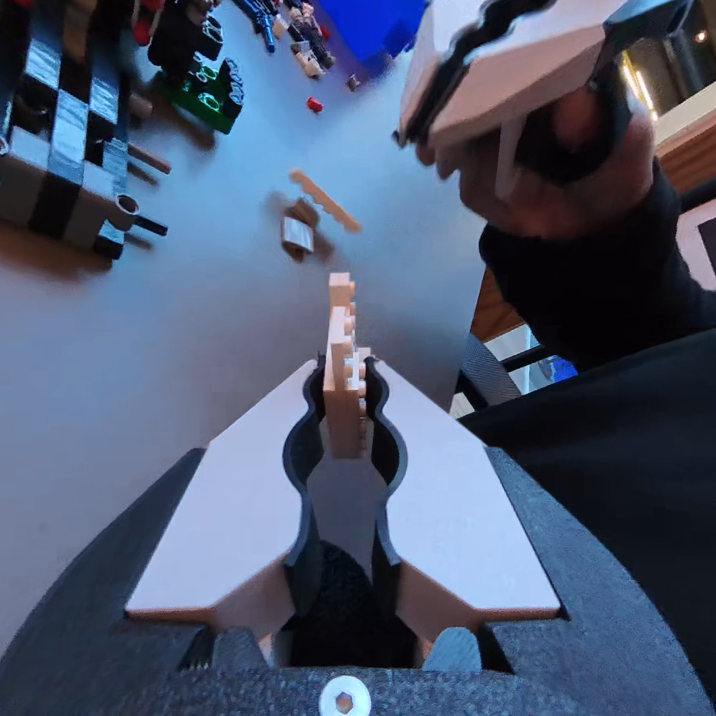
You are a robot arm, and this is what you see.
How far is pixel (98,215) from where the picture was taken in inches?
The camera is 5.1 inches from pixel (98,215).
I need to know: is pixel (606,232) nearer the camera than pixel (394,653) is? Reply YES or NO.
NO
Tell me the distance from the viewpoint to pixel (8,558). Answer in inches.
Roughly 3.6 inches from the viewpoint.
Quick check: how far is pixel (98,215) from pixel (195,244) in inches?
roughly 2.0 inches
